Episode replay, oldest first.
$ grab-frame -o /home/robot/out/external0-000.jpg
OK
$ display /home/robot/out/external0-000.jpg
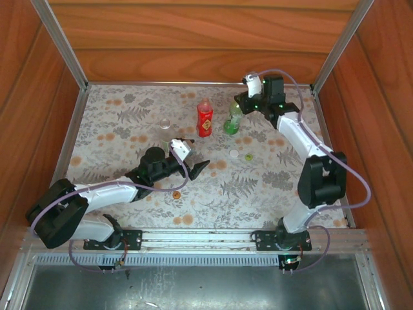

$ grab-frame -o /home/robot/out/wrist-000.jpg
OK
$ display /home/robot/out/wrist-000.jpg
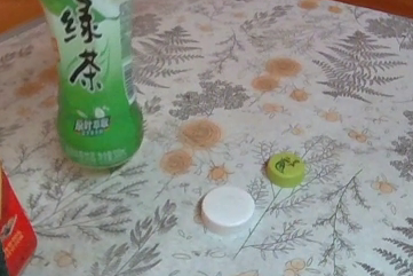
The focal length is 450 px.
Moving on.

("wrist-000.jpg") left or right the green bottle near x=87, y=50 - left
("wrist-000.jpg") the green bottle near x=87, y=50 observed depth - 295 millimeters
